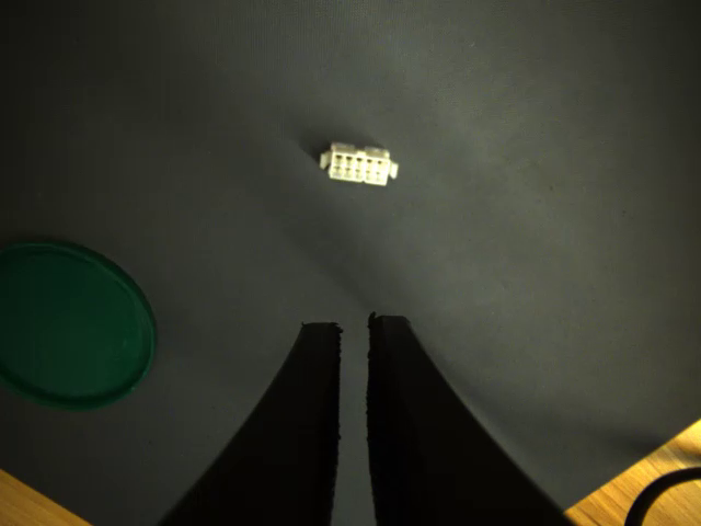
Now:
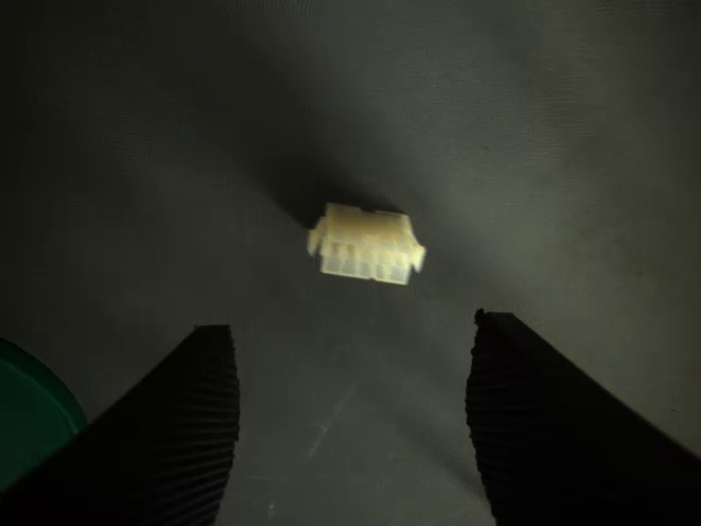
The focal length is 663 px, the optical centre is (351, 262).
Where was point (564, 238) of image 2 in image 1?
[493, 162]
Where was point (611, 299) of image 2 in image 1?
[532, 209]
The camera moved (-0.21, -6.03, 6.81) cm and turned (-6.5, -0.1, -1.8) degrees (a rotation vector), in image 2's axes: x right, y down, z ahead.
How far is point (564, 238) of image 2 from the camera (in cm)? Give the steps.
In image 1: (493, 162)
Lens distortion: small
Corrected for the turn = (493, 162) rotated by (6.5, 0.1, 1.8) degrees = (502, 88)
Disparity in y = 88 - 238 = -150 px
Pixels from centre = 88 - 262 = -174 px
Depth = (focal length * move down - pixels from centre * move ahead) / disparity = (663 * (-6.03) - (-174) * 6.81) / (-150) = (-3997.89 - (-1184.94)) / (-150) = -2812.95 / (-150) = 18.8 cm
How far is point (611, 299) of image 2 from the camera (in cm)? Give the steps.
In image 1: (532, 209)
Lens distortion: small
Corrected for the turn = (532, 209) rotated by (6.5, 0.1, 1.8) degrees = (539, 138)
Disparity in y = 138 - 299 = -161 px
Pixels from centre = 138 - 262 = -124 px
Depth = (focal length * move down - pixels from centre * move ahead) / disparity = (663 * (-6.03) - (-124) * 6.81) / (-161) = (-3997.89 - (-844.44)) / (-161) = -3153.45 / (-161) = 19.6 cm
